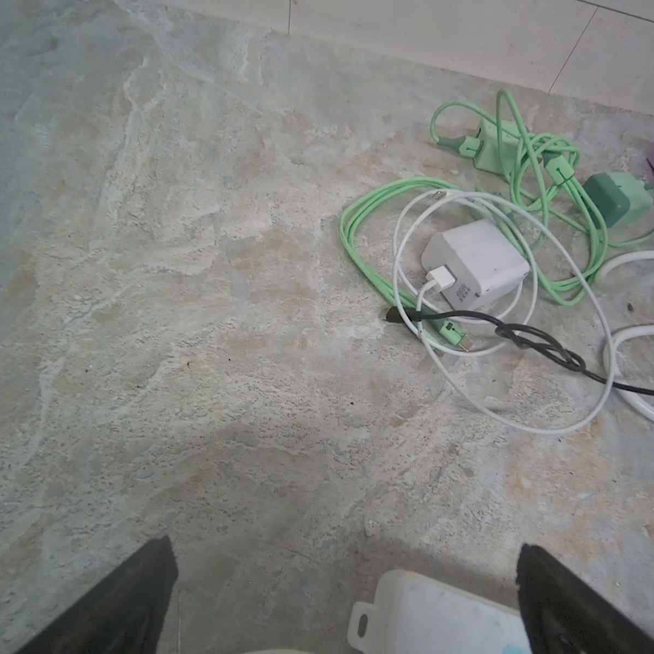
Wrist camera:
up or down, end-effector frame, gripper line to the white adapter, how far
up 27 millimetres
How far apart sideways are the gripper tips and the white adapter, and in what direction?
right 94 millimetres
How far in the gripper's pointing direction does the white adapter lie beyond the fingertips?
167 millimetres
